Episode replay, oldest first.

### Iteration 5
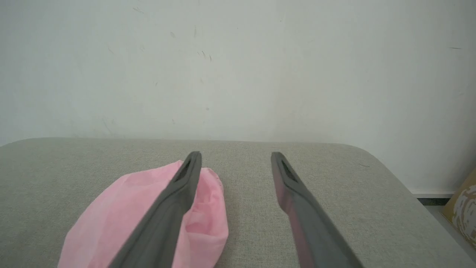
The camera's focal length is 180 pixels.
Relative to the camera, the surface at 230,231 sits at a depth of 9.6 inches.
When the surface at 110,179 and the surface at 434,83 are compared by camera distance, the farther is the surface at 434,83.

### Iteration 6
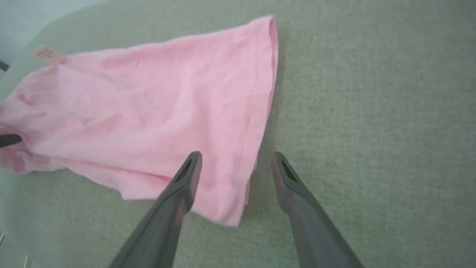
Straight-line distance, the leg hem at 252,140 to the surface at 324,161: 1.9 inches.
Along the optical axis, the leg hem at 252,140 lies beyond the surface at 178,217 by 2.1 inches.
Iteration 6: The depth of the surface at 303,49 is 6.1 inches.
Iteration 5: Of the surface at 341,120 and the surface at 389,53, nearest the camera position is the surface at 389,53.
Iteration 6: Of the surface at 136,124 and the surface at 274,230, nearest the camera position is the surface at 274,230.
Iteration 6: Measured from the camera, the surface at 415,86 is 4.7 inches away.
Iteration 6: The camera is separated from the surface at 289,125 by 5.2 inches.
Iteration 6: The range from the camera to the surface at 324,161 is 4.7 inches.
